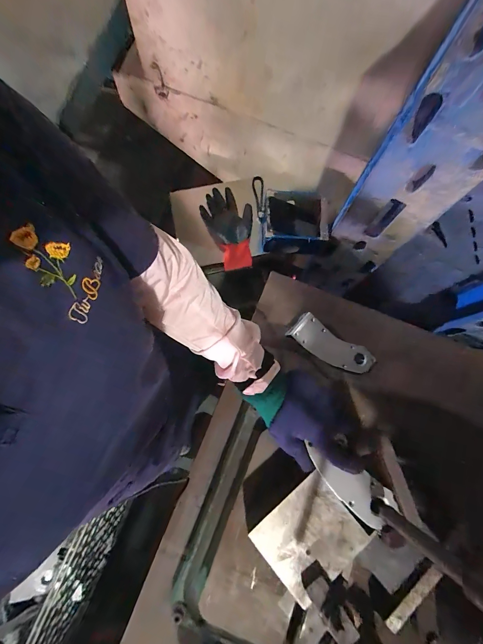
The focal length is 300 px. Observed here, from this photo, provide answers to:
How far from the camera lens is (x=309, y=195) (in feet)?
2.362

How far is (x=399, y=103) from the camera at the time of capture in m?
0.545

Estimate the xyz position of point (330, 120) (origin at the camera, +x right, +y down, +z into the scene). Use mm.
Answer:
(193, -436, 649)

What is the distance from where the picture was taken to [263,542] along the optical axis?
408 mm

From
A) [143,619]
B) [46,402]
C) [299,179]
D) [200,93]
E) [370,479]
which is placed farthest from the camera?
[299,179]

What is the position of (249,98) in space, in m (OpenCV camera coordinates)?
(0.018, -0.520, 0.699)

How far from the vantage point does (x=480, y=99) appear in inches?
13.66

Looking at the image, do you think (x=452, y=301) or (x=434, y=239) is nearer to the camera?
(x=434, y=239)

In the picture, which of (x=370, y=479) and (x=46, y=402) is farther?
(x=370, y=479)

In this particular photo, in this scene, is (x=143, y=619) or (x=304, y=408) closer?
(x=304, y=408)

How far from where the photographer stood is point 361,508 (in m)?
0.420

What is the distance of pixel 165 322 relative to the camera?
0.380m

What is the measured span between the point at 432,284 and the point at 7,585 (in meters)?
1.008

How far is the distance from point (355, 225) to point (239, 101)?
1.307 feet

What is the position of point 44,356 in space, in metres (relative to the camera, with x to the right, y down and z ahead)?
(-0.129, 0.022, 0.196)

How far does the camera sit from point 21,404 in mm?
187

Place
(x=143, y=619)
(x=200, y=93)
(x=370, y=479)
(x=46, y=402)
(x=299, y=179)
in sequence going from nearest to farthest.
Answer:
1. (x=46, y=402)
2. (x=370, y=479)
3. (x=143, y=619)
4. (x=200, y=93)
5. (x=299, y=179)

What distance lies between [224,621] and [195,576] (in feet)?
0.233

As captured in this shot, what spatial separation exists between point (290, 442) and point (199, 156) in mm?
822

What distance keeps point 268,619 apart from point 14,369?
0.540m

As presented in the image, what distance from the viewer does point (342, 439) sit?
433 millimetres

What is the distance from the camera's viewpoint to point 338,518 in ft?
1.371

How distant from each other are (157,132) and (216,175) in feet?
0.650
